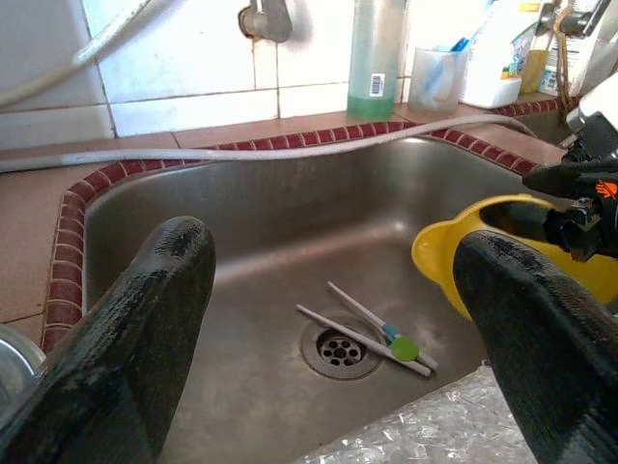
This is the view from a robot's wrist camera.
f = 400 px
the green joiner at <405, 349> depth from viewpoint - 384 millimeters
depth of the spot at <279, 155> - 410 millimeters
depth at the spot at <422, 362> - 384 millimeters
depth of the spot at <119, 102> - 406 millimeters
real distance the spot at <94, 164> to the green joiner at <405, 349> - 345 millimeters
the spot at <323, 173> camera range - 453 millimeters
